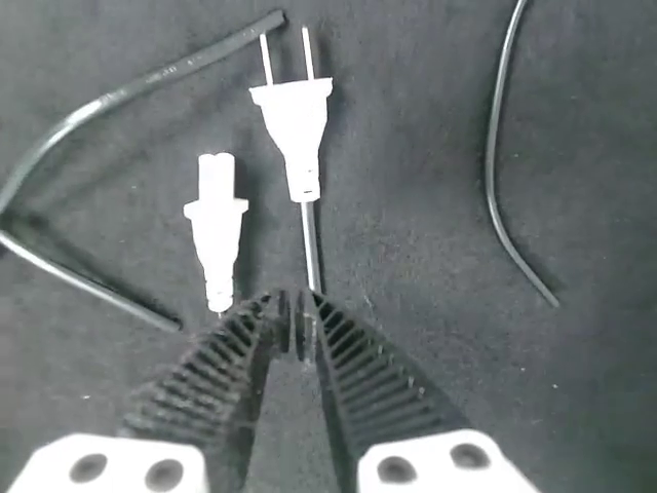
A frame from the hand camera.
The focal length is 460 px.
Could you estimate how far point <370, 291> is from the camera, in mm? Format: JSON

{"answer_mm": 173}

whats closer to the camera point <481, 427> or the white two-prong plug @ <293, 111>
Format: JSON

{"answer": "white two-prong plug @ <293, 111>"}

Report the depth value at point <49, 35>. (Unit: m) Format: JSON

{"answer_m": 0.150}

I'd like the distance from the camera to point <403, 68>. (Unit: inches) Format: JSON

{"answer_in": 5.8}

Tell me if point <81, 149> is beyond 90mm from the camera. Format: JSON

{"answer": true}

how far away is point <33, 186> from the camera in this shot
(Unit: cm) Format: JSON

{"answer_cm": 16.7}

